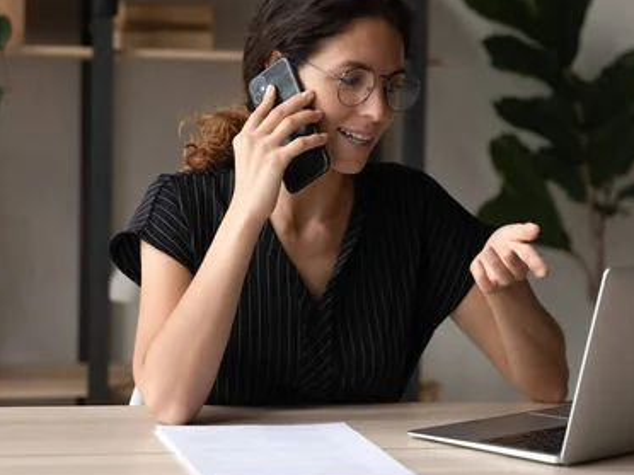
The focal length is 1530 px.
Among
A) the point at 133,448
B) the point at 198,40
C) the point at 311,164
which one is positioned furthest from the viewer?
the point at 198,40

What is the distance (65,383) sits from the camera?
3.78 m

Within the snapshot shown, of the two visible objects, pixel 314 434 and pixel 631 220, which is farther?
pixel 631 220

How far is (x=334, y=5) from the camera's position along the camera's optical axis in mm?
2218

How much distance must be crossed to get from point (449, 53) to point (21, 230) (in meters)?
1.27

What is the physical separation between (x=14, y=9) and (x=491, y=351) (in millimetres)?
1760

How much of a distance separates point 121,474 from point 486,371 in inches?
110

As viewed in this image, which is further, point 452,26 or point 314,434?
point 452,26

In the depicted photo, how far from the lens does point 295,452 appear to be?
1.75 metres

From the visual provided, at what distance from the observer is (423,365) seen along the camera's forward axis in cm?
429

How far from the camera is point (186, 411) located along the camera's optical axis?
197cm

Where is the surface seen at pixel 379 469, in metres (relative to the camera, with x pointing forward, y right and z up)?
(1.68, 0.07, -0.25)

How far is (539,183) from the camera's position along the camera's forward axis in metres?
4.00

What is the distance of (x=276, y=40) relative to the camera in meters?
2.27

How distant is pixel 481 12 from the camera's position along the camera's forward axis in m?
4.00

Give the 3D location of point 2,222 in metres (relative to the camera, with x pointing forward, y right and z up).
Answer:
(4.07, -0.83, 0.04)

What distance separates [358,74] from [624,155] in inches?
77.5

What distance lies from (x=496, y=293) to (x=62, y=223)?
2094 mm

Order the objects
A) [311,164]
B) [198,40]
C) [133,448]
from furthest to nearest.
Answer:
[198,40] → [311,164] → [133,448]

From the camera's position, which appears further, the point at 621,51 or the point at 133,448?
the point at 621,51

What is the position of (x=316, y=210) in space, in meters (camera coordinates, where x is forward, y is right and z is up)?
(2.34, 0.00, 0.04)

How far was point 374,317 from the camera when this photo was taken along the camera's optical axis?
2307 mm

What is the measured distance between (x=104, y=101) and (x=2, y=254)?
2.15 ft
